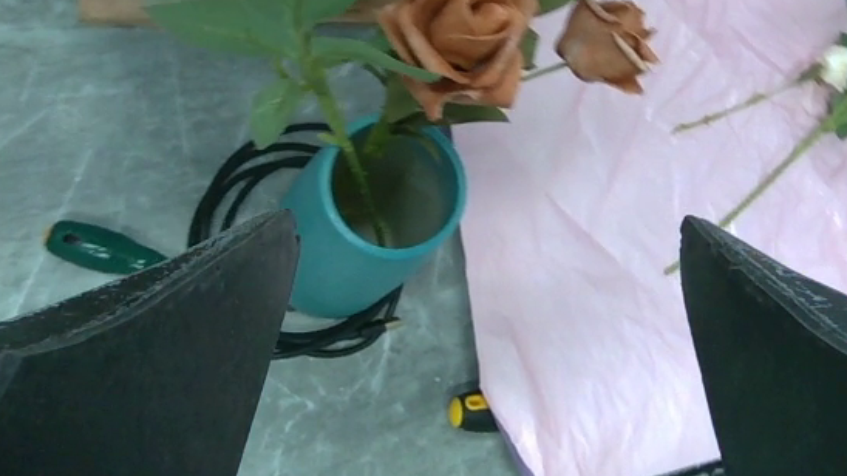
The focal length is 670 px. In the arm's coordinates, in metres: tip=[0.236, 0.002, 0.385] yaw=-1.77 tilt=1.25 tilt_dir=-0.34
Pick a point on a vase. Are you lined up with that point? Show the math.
Vase: at (353, 271)
Going straight down, the gripper lands at: (310, 330)
Offset right in the image: about 0.001 m
Offset up in the image: about 0.019 m
Image right, in the arm's axes = (cos(yaw), sin(yaw)) = (cos(-1.77), sin(-1.77)) = (-0.198, -0.980)
Image up, in the arm's axes = (-sin(yaw), cos(yaw)) = (0.980, -0.198)
Move = offset right * image right + offset up * image up = 0.001 * (-0.198, -0.980) + 0.019 * (0.980, -0.198) = (0.018, -0.005) m
New position = tip + move = (0.236, 0.002) + (0.018, -0.005) = (0.254, -0.003) m
Distance to move = sqrt(0.018^2 + (-0.005)^2) = 0.019 m
Lined up (within 0.02 m)? 0.019 < 0.02, so yes
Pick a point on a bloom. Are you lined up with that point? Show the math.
Bloom: at (603, 47)
Going straight down, the gripper lands at: (310, 330)
Offset right in the image: about 0.079 m
Offset up in the image: about 0.101 m
Image right, in the arm's axes = (cos(yaw), sin(yaw)) = (cos(-1.77), sin(-1.77)) = (-0.198, -0.980)
Image up, in the arm's axes = (-sin(yaw), cos(yaw)) = (0.980, -0.198)
Move = offset right * image right + offset up * image up = 0.079 * (-0.198, -0.980) + 0.101 * (0.980, -0.198) = (0.083, -0.097) m
New position = tip + move = (0.236, 0.002) + (0.083, -0.097) = (0.319, -0.095) m
Distance to move = sqrt(0.083^2 + (-0.097)^2) = 0.128 m
Lined up (within 0.02 m)? 0.128 >= 0.02, so no
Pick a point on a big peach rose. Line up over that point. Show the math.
Big peach rose: at (458, 19)
Going straight down, the gripper lands at: (310, 330)
Offset right in the image: about 0.003 m
Offset up in the image: about 0.075 m
Image right, in the arm's axes = (cos(yaw), sin(yaw)) = (cos(-1.77), sin(-1.77)) = (-0.198, -0.980)
Image up, in the arm's axes = (-sin(yaw), cos(yaw)) = (0.980, -0.198)
Move = offset right * image right + offset up * image up = 0.003 * (-0.198, -0.980) + 0.075 * (0.980, -0.198) = (0.073, -0.018) m
New position = tip + move = (0.236, 0.002) + (0.073, -0.018) = (0.309, -0.016) m
Distance to move = sqrt(0.073^2 + (-0.018)^2) = 0.075 m
Lined up before moving (within 0.02 m)? 0.075 >= 0.02, so no
